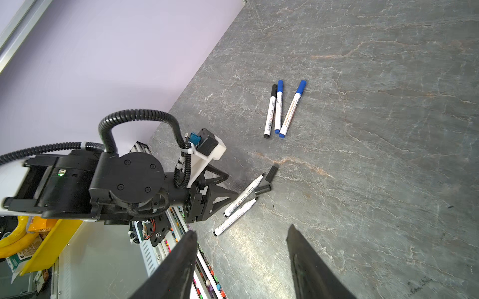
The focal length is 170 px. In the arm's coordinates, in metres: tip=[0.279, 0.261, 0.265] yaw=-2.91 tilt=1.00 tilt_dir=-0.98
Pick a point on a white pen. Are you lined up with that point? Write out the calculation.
White pen: at (255, 183)
Where the gripper would land, going straight down: (309, 231)
Offset right in the image ≈ -0.098 m
Offset up in the image ≈ 0.090 m
Image right, in the arm's axes = (cos(yaw), sin(yaw)) = (cos(-2.91), sin(-2.91)) = (-0.973, -0.230)
Image up, in the arm's axes = (-sin(yaw), cos(yaw)) = (0.230, -0.973)
Move = offset right × image right + offset up × image up = -0.098 × (-0.973, -0.230) + 0.090 × (0.230, -0.973) = (0.116, -0.065) m
Goal = tip + move = (0.279, 0.261) + (0.116, -0.065) = (0.395, 0.196) m
Length of the move = √(0.116² + (-0.065)²) = 0.133 m
Lined up (within 0.02 m)? 0.133 ≥ 0.02, so no
